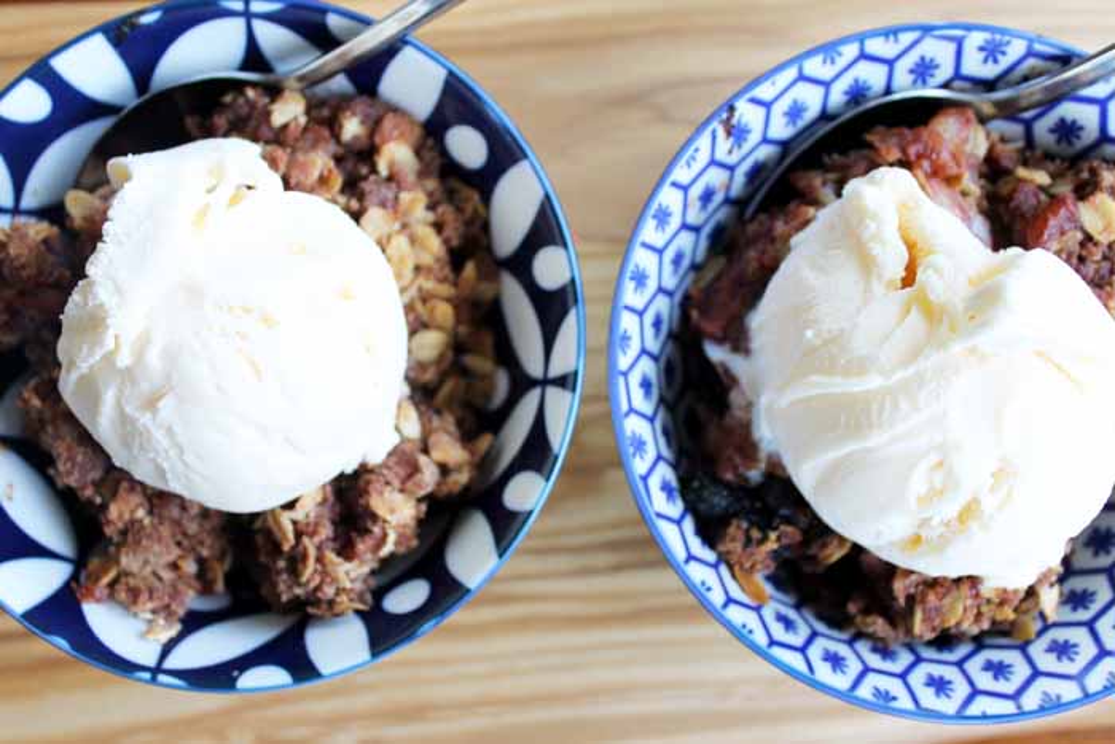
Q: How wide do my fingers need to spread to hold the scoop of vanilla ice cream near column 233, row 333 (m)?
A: Approx. 0.061 m.
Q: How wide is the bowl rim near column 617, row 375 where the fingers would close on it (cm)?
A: Approx. 11.3 cm.
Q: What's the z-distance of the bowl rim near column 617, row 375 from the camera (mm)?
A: Approx. 297 mm.
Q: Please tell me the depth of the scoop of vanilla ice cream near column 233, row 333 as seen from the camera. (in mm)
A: Approx. 286 mm.
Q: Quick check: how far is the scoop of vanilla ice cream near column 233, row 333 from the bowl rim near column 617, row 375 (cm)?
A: Approx. 6.8 cm.
